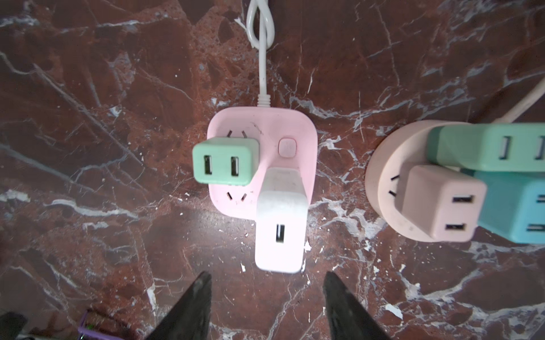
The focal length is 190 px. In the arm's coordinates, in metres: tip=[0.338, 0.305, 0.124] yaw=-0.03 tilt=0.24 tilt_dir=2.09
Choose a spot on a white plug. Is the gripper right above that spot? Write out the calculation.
White plug: pixel (282, 202)
Spot straight below the gripper: (269, 239)
Offset right in the picture ≈ 0.008 m
Offset up in the picture ≈ 0.025 m
Picture right, in the arm's axes = (cos(yaw), sin(yaw)) = (cos(-0.03), sin(-0.03)) = (1.000, -0.030)
Picture up, in the arm's axes = (-sin(yaw), cos(yaw)) = (0.030, 1.000)
Move = offset right · picture right + offset up · picture up = 0.008 · (1.000, -0.030) + 0.025 · (0.030, 1.000) = (0.009, 0.025) m
Goal = tip + move = (0.338, 0.305) + (0.009, 0.025) = (0.347, 0.330) m
Length of the move = √(0.009² + 0.025²) = 0.027 m
Lined up (within 0.02 m)? 0.027 ≥ 0.02, so no
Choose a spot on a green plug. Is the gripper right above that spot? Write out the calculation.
Green plug: pixel (226, 157)
Spot straight below the gripper: (269, 239)
Offset right in the picture ≈ -0.029 m
Offset up in the picture ≈ 0.048 m
Picture right, in the arm's axes = (cos(yaw), sin(yaw)) = (cos(-0.03), sin(-0.03)) = (1.000, -0.030)
Picture up, in the arm's axes = (-sin(yaw), cos(yaw)) = (0.030, 1.000)
Move = offset right · picture right + offset up · picture up = -0.029 · (1.000, -0.030) + 0.048 · (0.030, 1.000) = (-0.028, 0.049) m
Goal = tip + move = (0.338, 0.305) + (-0.028, 0.049) = (0.310, 0.354) m
Length of the move = √((-0.028)² + 0.049²) = 0.056 m
Lined up (within 0.02 m)? 0.056 ≥ 0.02, so no
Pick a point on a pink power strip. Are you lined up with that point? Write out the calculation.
Pink power strip: pixel (275, 125)
Spot straight below the gripper: (269, 239)
Offset right in the picture ≈ -0.001 m
Offset up in the picture ≈ 0.066 m
Picture right, in the arm's axes = (cos(yaw), sin(yaw)) = (cos(-0.03), sin(-0.03)) = (1.000, -0.030)
Picture up, in the arm's axes = (-sin(yaw), cos(yaw)) = (0.030, 1.000)
Move = offset right · picture right + offset up · picture up = -0.001 · (1.000, -0.030) + 0.066 · (0.030, 1.000) = (0.001, 0.066) m
Goal = tip + move = (0.338, 0.305) + (0.001, 0.066) = (0.339, 0.371) m
Length of the move = √(0.001² + 0.066²) = 0.066 m
Lined up (within 0.02 m)? 0.066 ≥ 0.02, so no
